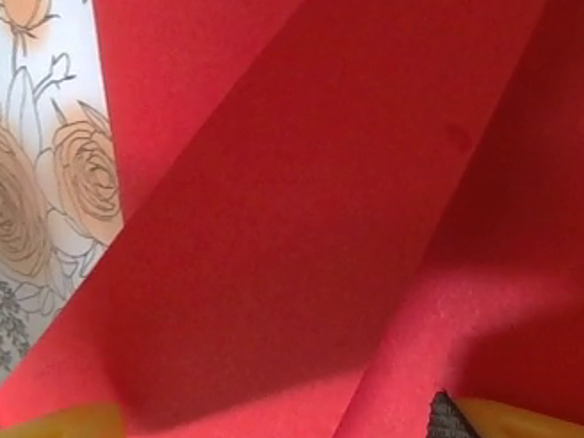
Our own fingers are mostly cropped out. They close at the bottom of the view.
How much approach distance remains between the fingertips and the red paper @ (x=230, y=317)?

about 5 mm

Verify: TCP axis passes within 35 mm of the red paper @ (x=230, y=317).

yep

